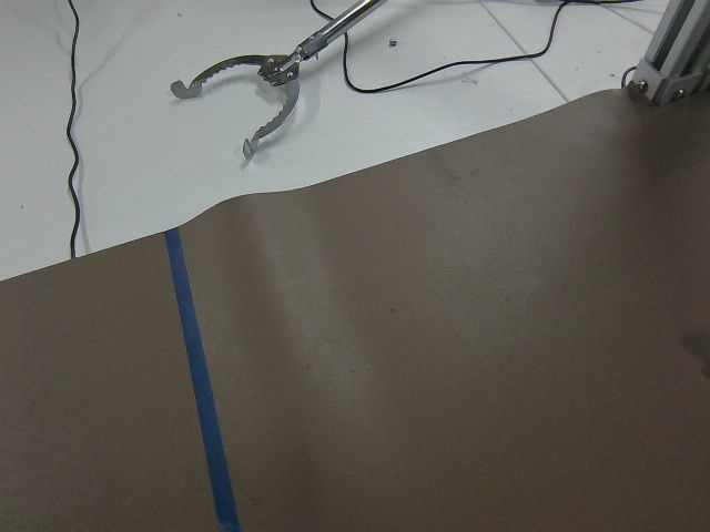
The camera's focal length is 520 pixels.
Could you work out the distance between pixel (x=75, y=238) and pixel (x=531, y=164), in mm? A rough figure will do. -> About 421 millimetres
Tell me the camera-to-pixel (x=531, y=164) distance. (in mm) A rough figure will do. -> About 374 millimetres
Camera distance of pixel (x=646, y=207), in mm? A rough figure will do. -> About 348 millimetres
